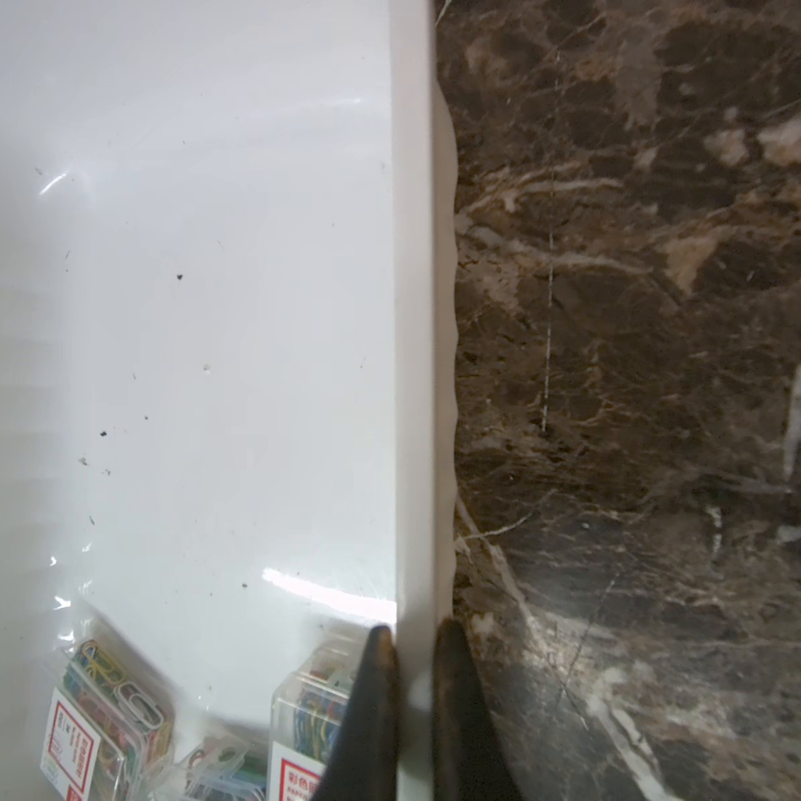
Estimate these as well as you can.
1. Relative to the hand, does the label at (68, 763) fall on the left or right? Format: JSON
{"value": "left"}
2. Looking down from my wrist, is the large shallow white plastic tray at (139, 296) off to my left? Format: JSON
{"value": true}
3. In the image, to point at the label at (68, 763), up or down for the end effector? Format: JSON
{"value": "down"}
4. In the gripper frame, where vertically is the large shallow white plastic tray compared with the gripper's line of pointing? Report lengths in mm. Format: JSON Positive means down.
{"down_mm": -42}
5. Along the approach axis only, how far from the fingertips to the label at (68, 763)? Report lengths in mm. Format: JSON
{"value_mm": 40}
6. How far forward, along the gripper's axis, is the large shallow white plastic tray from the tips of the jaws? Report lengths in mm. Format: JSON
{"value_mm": 113}
